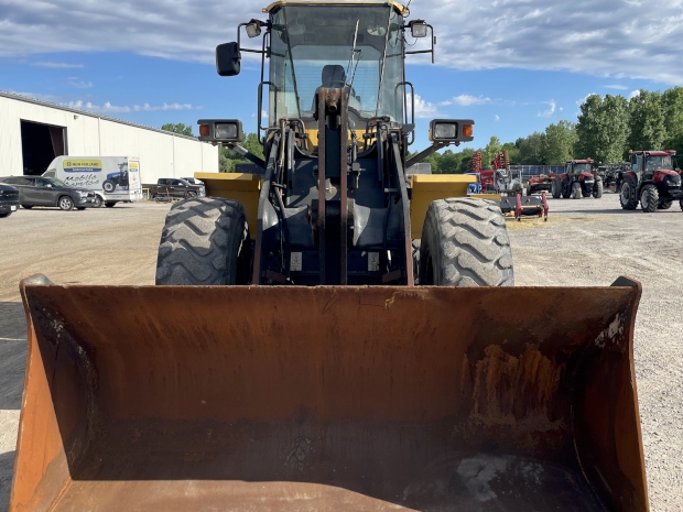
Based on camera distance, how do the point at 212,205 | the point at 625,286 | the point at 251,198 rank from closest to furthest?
the point at 625,286
the point at 212,205
the point at 251,198

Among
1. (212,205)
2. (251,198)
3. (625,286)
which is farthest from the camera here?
(251,198)

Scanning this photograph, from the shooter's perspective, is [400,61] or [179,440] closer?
[179,440]

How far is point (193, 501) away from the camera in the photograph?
2937 mm

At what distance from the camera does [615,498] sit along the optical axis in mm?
2791

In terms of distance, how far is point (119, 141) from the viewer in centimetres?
5001

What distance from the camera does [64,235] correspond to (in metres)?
17.9

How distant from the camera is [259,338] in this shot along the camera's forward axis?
10.4 ft

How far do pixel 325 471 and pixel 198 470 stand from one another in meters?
0.59

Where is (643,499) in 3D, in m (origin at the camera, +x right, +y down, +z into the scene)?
(1.16, 0.93, 2.61)

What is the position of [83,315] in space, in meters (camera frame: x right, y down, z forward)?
(-1.16, 0.27, 3.05)

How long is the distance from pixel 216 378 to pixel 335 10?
11.7 feet

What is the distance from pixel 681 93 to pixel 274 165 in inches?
3133

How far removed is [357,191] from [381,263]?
1.93 feet

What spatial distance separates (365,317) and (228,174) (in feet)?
8.49

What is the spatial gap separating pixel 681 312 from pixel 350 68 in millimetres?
4949

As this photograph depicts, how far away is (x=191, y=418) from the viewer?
3.32 m

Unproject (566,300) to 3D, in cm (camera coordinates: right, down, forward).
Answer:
(95, 19, 288)

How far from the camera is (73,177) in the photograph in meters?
33.9

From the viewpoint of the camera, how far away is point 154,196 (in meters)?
42.7

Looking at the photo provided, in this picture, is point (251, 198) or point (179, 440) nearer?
point (179, 440)

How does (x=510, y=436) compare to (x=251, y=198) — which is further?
(x=251, y=198)

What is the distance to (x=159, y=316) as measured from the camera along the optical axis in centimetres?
309
